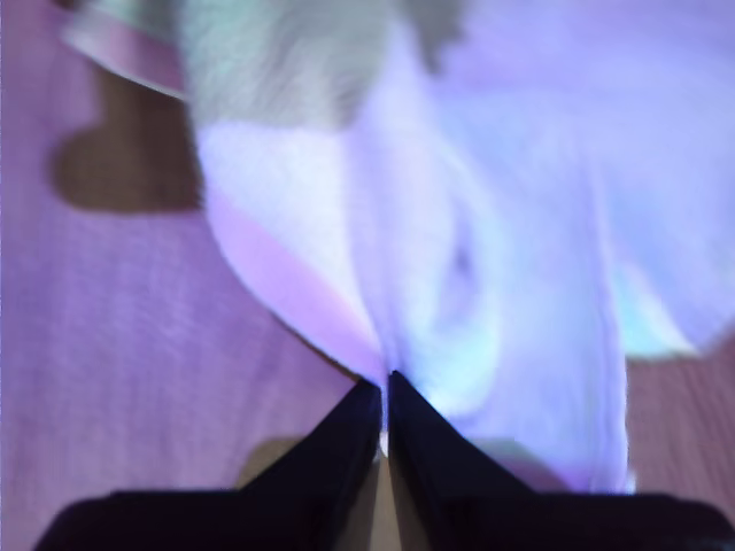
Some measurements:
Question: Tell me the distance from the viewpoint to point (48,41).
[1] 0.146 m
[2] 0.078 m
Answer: 1

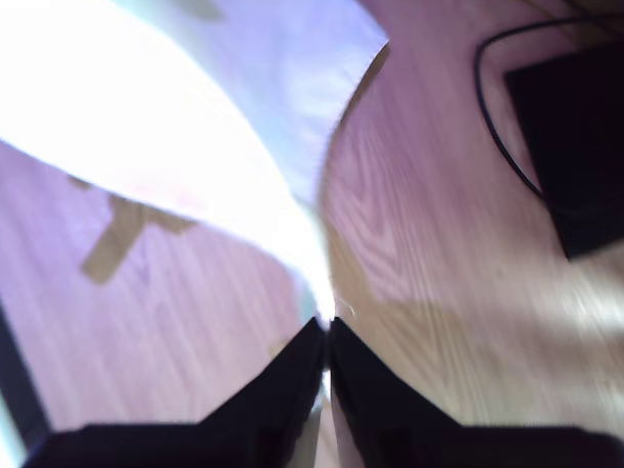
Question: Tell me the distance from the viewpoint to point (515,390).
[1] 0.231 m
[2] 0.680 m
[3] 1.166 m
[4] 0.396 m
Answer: 4

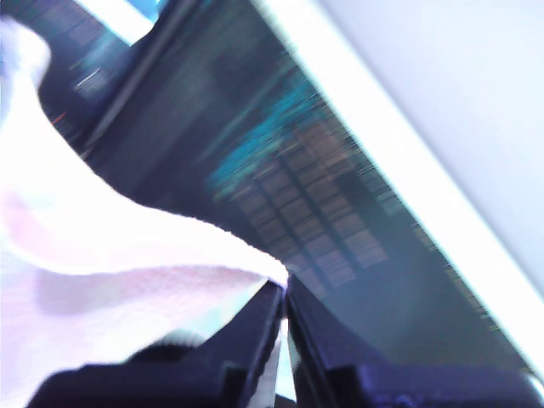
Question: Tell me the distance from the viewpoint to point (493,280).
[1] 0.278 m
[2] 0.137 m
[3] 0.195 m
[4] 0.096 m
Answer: 1

